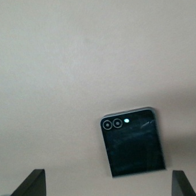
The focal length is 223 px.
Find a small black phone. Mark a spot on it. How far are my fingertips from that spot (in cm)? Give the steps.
Where the fingertips would meet: at (110, 176), depth: about 16.4 cm
Small black phone: at (132, 141), depth: about 29.0 cm
Ahead = object depth - fingertip depth = 29.0 - 16.4 = 12.6 cm
Right of the fingertips: about 2.0 cm
Down from the fingertips: about 0.0 cm
Straight-line distance = sqrt(ahead^2 + right^2 + down^2) = sqrt(12.6^2 + 2.0^2 + 0.0^2) = 12.8 cm
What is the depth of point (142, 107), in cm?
29.2
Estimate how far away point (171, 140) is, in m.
0.293
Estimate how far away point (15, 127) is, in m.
0.317
